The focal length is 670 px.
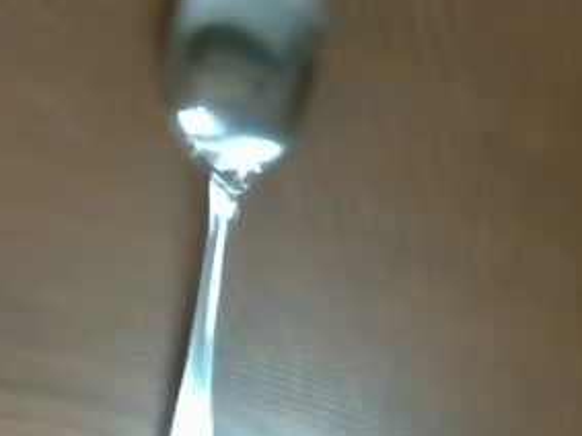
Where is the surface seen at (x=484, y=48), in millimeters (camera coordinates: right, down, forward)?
(60, -53, 217)

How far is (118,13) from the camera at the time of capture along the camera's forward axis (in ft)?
0.619

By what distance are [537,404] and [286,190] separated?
12.8 centimetres

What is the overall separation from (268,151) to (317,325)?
0.061 metres

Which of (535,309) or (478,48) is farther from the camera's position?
(535,309)

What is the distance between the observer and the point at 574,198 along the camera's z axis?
23.6cm

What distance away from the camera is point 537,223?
0.770 ft

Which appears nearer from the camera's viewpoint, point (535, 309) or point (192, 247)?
point (192, 247)

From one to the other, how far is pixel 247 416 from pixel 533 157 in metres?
0.130

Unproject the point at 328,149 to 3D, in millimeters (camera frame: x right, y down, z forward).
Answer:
(11, -21, 212)

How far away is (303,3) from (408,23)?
33mm

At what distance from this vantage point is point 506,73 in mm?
220

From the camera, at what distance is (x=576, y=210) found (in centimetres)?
23.7

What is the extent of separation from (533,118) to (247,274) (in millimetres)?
106

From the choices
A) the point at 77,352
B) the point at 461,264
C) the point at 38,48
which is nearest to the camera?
the point at 38,48

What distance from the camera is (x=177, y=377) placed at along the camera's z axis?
21.7 centimetres

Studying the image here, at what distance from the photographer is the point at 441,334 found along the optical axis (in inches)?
9.27

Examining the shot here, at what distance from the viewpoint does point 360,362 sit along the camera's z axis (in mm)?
231

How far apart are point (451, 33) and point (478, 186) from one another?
0.050 m

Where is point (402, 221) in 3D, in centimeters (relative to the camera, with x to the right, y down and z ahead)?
(3.6, 0.1, 22.3)

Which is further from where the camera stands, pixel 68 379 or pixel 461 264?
pixel 461 264

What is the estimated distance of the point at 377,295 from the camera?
22.6 centimetres

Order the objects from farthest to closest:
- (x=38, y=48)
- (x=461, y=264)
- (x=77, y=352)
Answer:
(x=461, y=264)
(x=77, y=352)
(x=38, y=48)
